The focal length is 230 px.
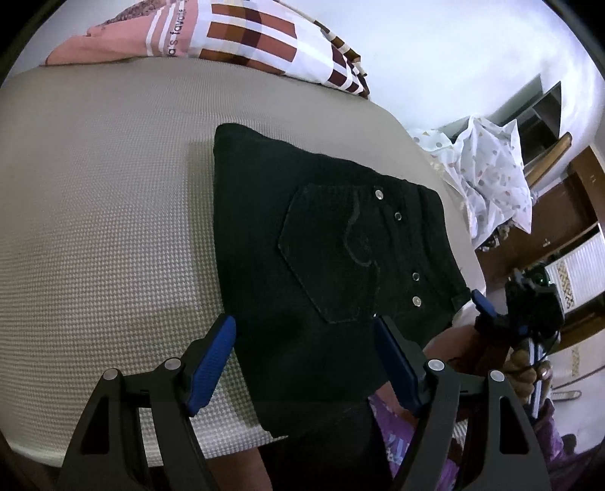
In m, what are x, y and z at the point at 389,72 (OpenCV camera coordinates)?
(0.307, -0.673, 0.615)

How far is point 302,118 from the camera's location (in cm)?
31.9

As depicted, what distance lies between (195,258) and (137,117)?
190 mm

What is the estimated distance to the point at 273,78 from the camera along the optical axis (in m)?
0.338

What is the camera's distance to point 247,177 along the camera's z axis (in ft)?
0.567

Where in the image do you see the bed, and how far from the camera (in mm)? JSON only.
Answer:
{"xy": [106, 212], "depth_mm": 136}

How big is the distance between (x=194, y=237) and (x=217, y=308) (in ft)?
0.192

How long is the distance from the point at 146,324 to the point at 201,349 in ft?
0.279

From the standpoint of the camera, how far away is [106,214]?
5.36 inches

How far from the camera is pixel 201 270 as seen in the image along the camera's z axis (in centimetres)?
16.5

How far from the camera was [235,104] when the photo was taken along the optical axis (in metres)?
0.260

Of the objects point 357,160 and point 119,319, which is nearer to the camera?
point 119,319

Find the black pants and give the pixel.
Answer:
(325,272)

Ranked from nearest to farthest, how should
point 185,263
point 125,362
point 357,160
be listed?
point 125,362 < point 185,263 < point 357,160

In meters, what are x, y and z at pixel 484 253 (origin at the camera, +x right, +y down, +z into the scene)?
(2.277, -0.054, 2.339)

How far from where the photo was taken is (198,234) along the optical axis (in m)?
0.174

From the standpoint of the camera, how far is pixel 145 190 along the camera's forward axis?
0.161 m

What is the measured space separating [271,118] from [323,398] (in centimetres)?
32.8

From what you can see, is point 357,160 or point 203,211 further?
point 357,160
